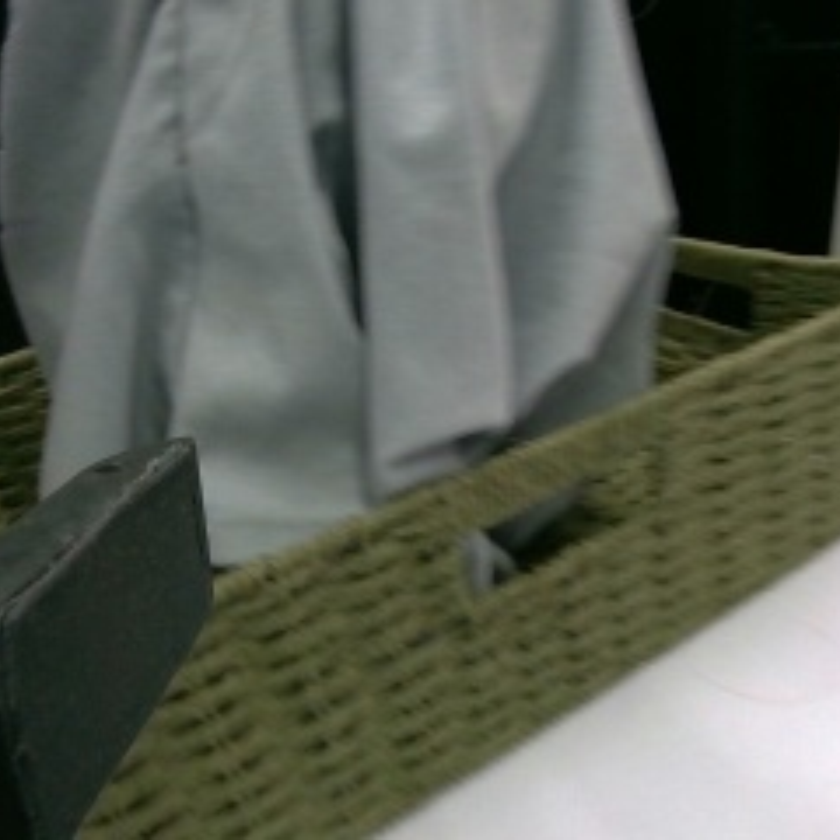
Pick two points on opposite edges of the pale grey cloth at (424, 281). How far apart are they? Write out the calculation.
Physical size ≈ 20.0 cm
Endpoints: (12, 281), (659, 281)
Size in the image = 659 − 12 = 647 px
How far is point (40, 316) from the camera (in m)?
0.228
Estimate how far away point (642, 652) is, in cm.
29.7
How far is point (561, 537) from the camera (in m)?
0.269
